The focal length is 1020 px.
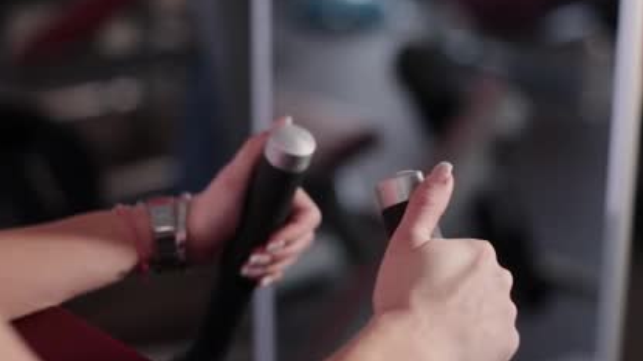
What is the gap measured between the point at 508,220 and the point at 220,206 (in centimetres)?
143

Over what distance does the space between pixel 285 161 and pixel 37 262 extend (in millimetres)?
247

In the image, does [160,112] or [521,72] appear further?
[160,112]

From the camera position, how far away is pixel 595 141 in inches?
132

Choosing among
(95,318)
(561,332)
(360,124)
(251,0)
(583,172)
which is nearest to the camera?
(95,318)

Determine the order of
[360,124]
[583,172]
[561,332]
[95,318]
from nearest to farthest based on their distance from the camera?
[95,318] < [360,124] < [561,332] < [583,172]

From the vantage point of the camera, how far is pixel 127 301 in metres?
1.21

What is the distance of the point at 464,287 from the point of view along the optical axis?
674 millimetres

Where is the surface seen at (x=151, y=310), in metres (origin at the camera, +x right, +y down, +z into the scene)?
(-0.22, 0.17, 1.33)

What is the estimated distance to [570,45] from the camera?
296 centimetres

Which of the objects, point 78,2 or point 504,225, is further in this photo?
point 78,2

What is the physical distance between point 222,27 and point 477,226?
28.4 inches

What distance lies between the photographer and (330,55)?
350cm

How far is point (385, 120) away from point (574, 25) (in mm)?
627

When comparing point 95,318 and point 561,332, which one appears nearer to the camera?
point 95,318

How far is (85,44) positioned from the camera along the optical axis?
2.91 meters

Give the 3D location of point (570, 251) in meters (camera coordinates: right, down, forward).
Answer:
(0.65, 0.19, 2.63)

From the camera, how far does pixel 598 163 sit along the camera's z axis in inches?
126

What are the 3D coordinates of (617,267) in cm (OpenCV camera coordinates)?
(37, 11, 127)

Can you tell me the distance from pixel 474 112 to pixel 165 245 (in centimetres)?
141

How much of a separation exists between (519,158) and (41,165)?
1608 millimetres

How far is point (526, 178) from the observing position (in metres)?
3.08

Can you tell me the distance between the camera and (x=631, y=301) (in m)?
2.80
